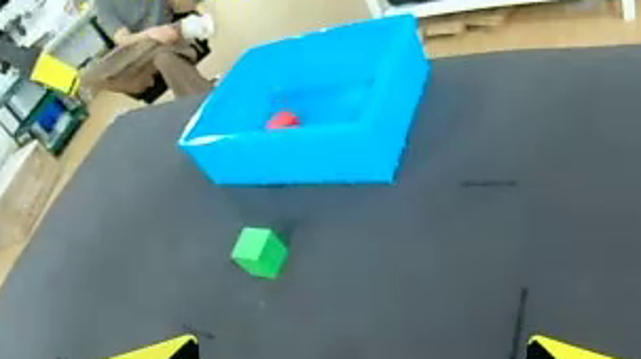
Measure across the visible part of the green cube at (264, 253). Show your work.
True span ~ 4.5 cm
Edges: (236, 239), (284, 263)
Apparent span = sqrt((284 - 236)**2 + (263 - 239)**2) = 54 px
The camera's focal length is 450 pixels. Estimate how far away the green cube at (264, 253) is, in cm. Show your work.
Distance from the camera = focal length * true span / apparent span = 450 * 4.5 / 54 = 37.5 cm
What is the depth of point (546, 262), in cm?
28.4
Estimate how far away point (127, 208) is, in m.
0.54
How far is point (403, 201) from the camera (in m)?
0.37
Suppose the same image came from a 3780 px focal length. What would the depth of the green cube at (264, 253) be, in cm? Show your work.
Distance from the camera = focal length * true span / apparent span = 3780 * 4.5 / 54 = 315.0 cm
